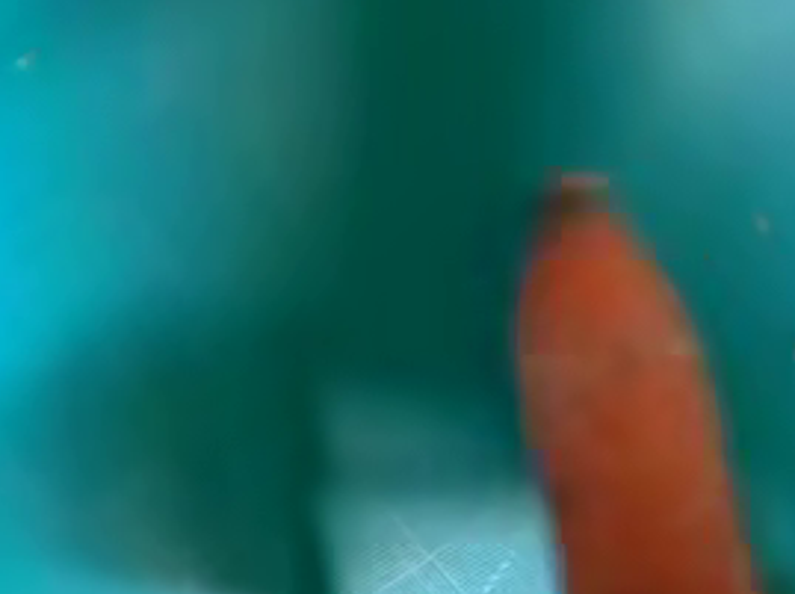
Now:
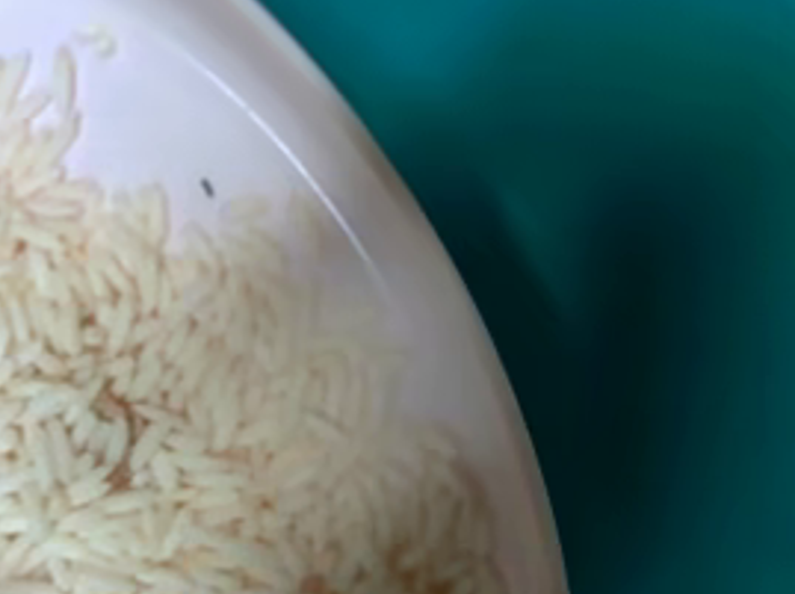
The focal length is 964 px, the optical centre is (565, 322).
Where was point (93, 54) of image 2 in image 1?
out of view
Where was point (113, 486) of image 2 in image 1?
out of view
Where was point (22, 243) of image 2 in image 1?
out of view
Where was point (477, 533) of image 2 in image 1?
out of view
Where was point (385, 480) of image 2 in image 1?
out of view
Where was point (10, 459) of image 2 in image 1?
out of view
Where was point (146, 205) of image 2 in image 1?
out of view
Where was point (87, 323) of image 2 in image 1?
out of view
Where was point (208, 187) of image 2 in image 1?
out of view
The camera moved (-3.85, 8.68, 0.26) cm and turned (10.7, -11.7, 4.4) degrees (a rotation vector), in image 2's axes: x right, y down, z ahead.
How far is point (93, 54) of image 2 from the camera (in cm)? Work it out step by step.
In image 1: out of view, so can't triangulate
Estimated depth: about 10.3 cm
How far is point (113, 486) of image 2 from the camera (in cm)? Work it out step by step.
In image 1: out of view, so can't triangulate
Estimated depth: about 10.6 cm
